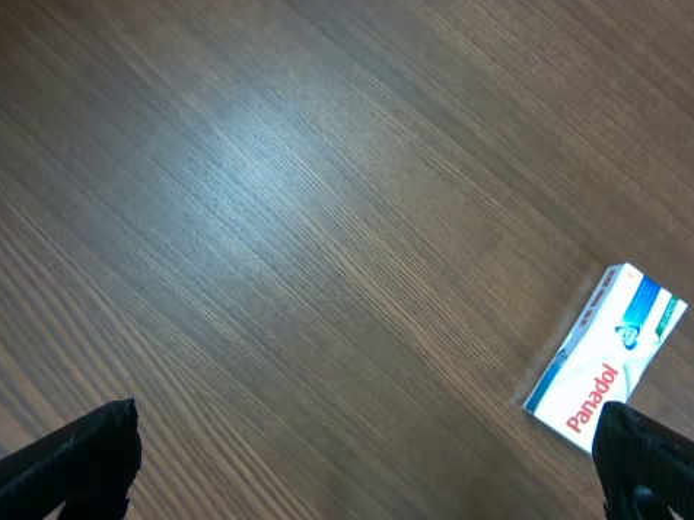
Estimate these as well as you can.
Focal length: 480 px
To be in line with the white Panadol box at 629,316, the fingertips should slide 0.17m to the right.
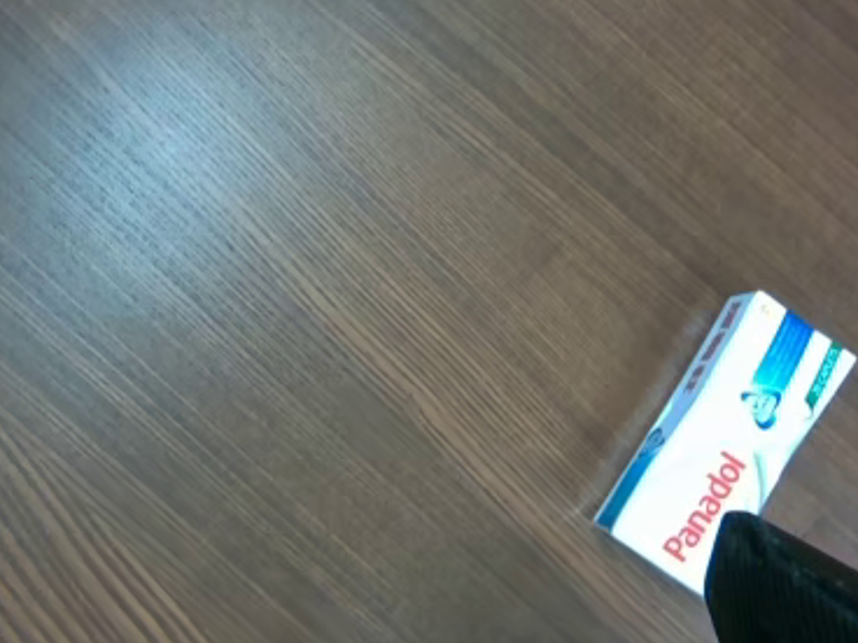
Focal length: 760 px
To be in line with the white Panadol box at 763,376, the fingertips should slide 0.17m to the right.
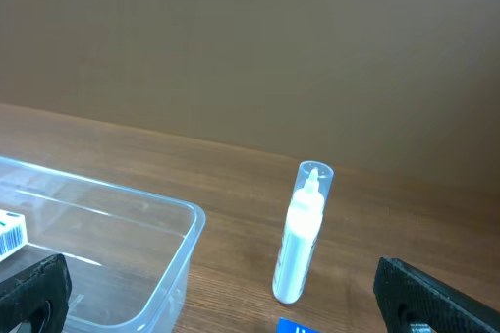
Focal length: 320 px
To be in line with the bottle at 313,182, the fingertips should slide 0.07m to the right.
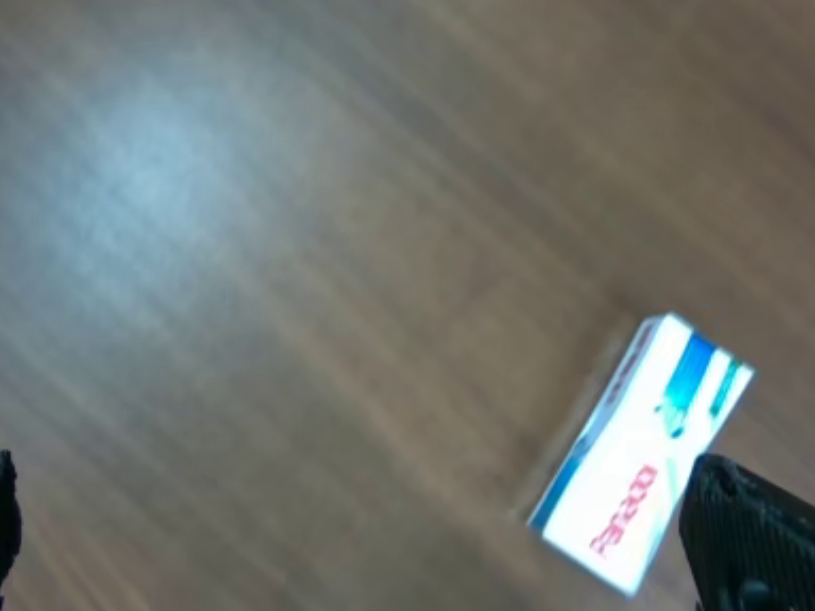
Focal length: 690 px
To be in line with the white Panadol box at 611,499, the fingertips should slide 0.12m to the right.
